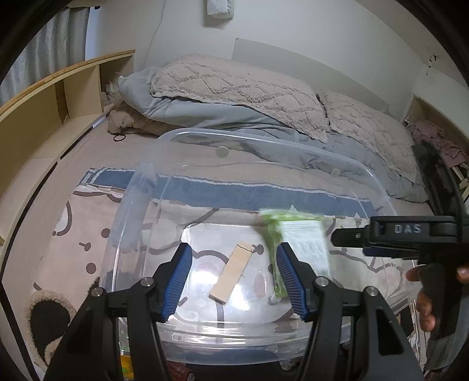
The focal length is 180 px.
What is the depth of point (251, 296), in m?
0.293
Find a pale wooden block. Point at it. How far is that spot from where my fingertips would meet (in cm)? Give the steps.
Where the fingertips would meet: pixel (232, 247), depth ≈ 13.1 cm
Pale wooden block: pixel (222, 290), depth ≈ 27.9 cm
Ahead = object depth - fingertip depth = 27.9 - 13.1 = 14.8 cm
Right of the fingertips ≈ -1.7 cm
Down from the fingertips ≈ 11.7 cm
Distance = √(ahead² + right² + down²) = √(14.8² + (-1.7)² + 11.7²) = 18.9 cm
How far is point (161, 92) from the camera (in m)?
0.493
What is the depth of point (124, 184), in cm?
37.7
